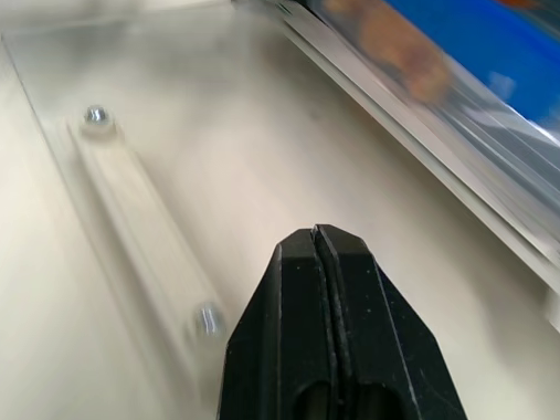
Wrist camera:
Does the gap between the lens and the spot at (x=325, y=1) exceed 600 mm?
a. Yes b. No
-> b
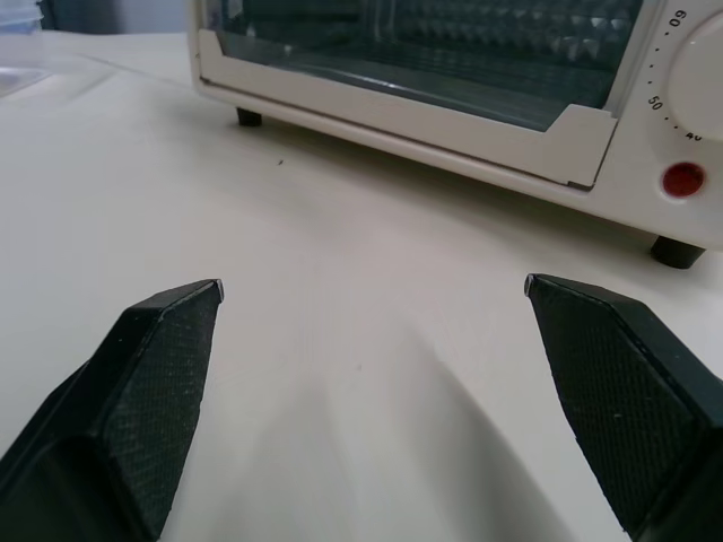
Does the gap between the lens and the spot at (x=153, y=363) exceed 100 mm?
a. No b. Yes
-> a
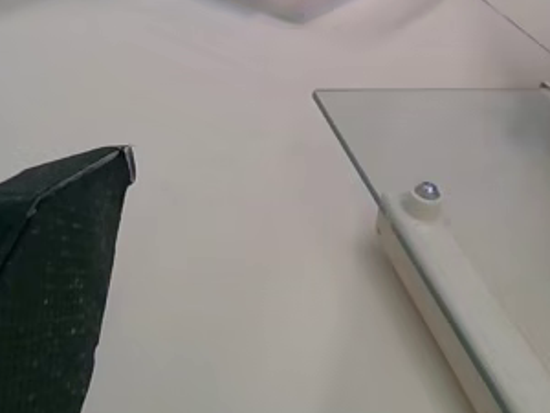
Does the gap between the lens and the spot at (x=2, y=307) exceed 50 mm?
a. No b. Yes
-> b
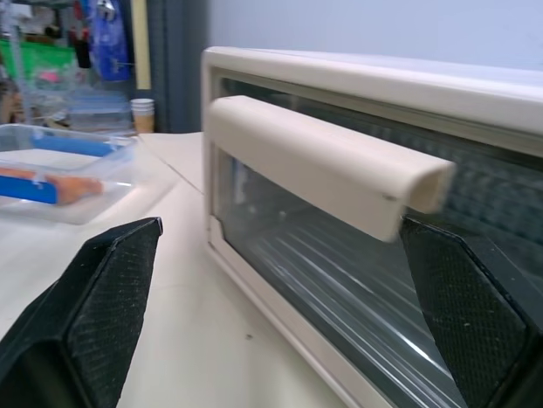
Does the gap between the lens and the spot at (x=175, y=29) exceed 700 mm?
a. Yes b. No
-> a
